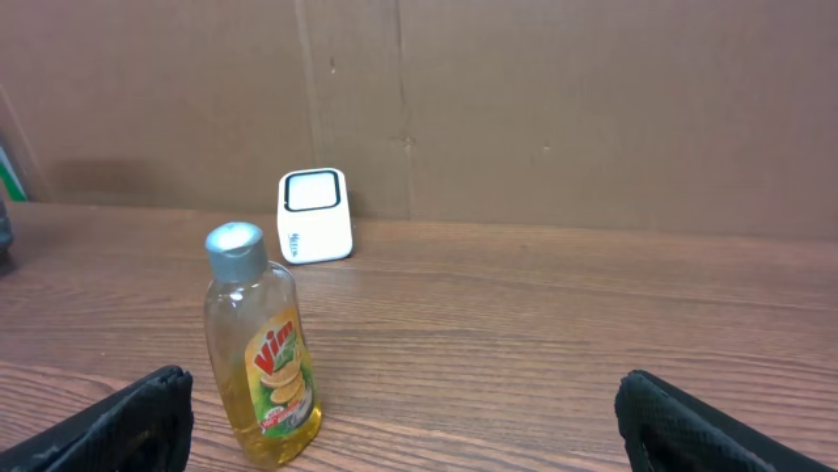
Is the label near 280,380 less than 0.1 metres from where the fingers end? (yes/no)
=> no
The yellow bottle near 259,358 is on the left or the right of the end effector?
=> Left, judging by the image.
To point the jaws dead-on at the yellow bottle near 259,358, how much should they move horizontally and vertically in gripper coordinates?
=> You'd move 0.093 metres to the left and 0.100 metres down.
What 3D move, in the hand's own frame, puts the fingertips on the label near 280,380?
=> In the gripper frame, the offset from the fingertips to the label near 280,380 is 0.085 metres to the left, 0.122 metres down and 0.130 metres forward.
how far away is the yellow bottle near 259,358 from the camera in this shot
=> I'd estimate 0.251 metres.
